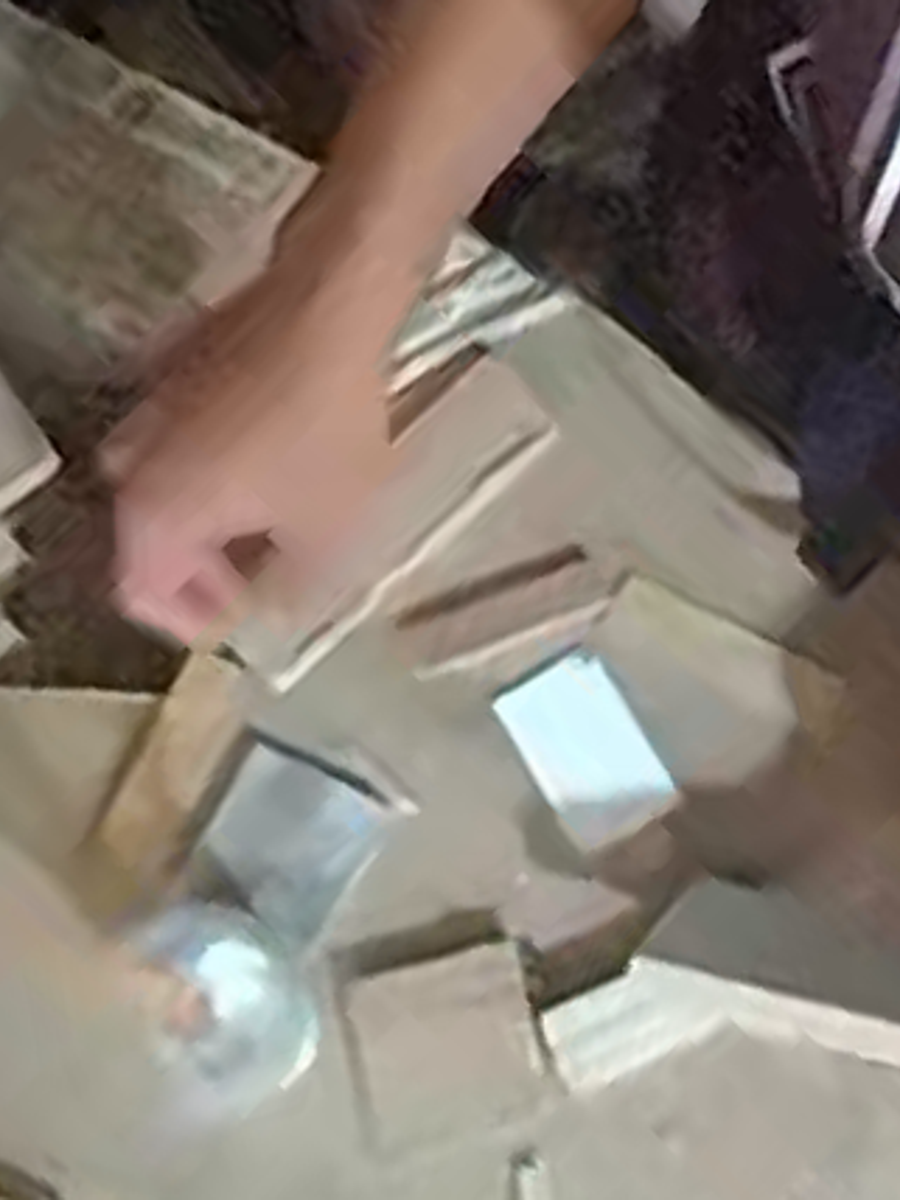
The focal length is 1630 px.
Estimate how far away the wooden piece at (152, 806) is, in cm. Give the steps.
Opposite edges: (231, 662), (97, 921)
True size ~ 11.2 cm
Size in the image = sqrt((231 - 97)**2 + (921 - 662)**2) = 292 px
Distance from the camera = focal length * true size / size in the image = 1630 * 11.2 / 292 = 62.5 cm
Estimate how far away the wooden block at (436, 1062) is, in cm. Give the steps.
Opposite edges: (353, 1079), (536, 1027)
True size ~ 7.0 cm
Size in the image = sqrt((536 - 353)**2 + (1079 - 1027)**2) = 190 px
Distance from the camera = focal length * true size / size in the image = 1630 * 7.0 / 190 = 60.1 cm
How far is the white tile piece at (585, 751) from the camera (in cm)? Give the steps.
Opposite edges: (536, 670), (633, 834)
True size ~ 7.5 cm
Size in the image = sqrt((633 - 536)**2 + (834 - 670)**2) = 191 px
Distance from the camera = focal length * true size / size in the image = 1630 * 7.5 / 191 = 64.0 cm
